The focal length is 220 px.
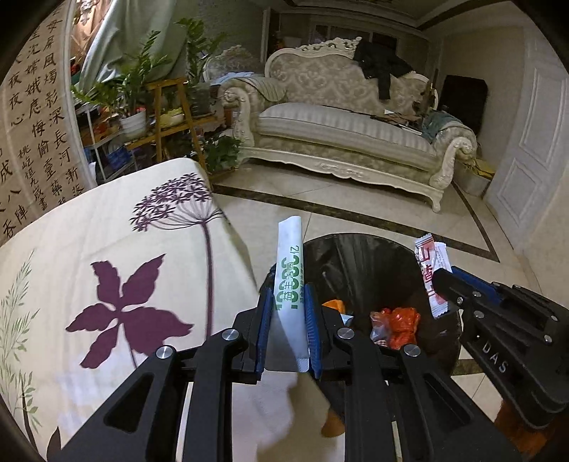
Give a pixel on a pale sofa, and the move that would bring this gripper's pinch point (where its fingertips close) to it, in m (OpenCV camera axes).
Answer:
(349,124), offset (0.395, -0.764, 1.087)

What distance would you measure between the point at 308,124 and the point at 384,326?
1284 mm

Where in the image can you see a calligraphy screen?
(36, 124)

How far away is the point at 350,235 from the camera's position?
1.072 ft

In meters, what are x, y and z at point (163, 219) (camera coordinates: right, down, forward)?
(-0.138, -0.022, 0.214)

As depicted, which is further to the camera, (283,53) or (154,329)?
(283,53)

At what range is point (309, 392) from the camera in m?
0.112

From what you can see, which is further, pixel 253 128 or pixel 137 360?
pixel 253 128

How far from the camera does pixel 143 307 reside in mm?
143

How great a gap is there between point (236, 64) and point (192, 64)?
231.6 cm

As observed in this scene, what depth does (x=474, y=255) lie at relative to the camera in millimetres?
1089

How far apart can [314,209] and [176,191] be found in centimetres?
108.3

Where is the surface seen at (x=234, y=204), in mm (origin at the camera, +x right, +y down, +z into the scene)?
(-313, -205, 1268)

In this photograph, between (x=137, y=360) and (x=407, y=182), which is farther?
(x=407, y=182)

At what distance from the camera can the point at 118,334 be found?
12.2 centimetres

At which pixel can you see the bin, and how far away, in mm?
(359, 256), 325 mm

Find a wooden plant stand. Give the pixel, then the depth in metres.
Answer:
[171, 117], 0.905 metres

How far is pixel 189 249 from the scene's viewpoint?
0.190 metres

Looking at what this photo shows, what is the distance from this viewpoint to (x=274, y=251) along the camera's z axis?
103.3 cm

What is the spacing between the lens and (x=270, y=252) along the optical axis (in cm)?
103.1

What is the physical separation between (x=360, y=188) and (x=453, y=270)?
4.805 feet
